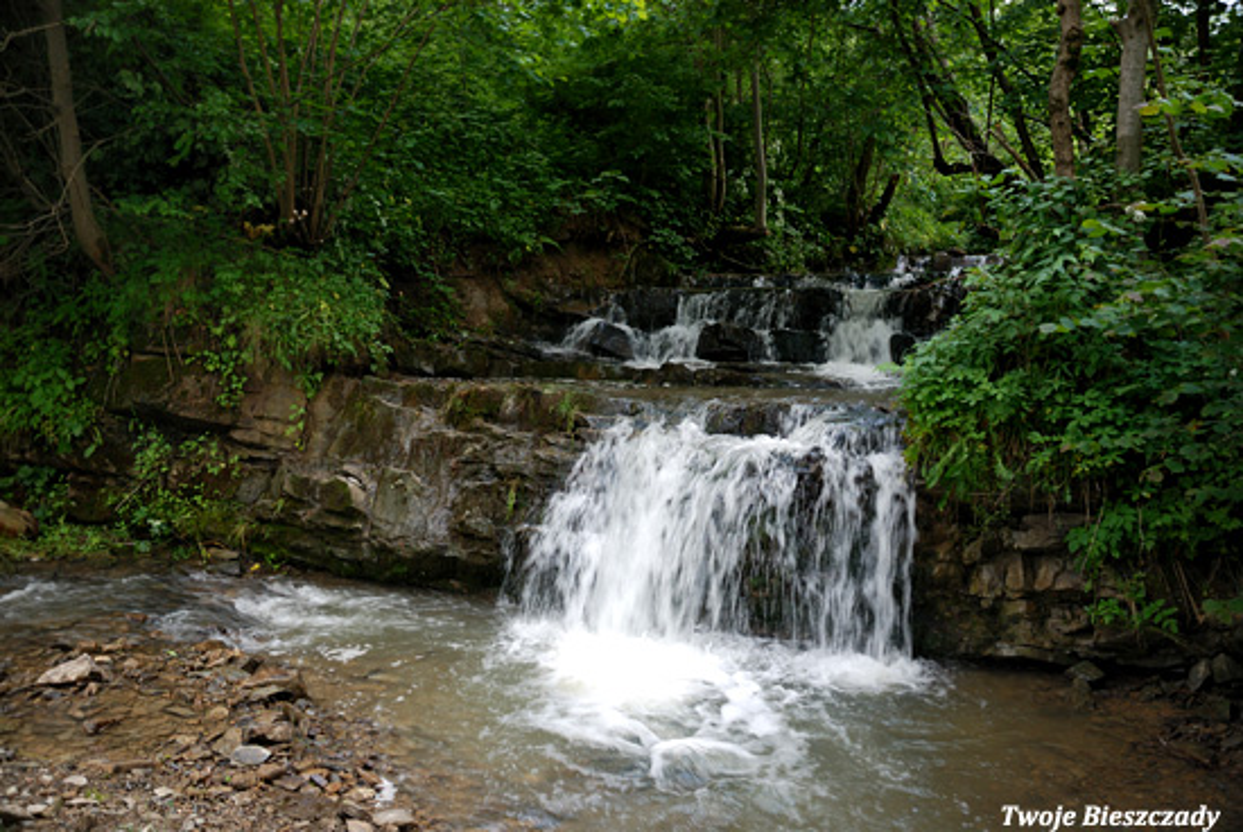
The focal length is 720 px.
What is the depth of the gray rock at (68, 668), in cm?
401.6
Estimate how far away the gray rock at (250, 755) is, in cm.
343.8
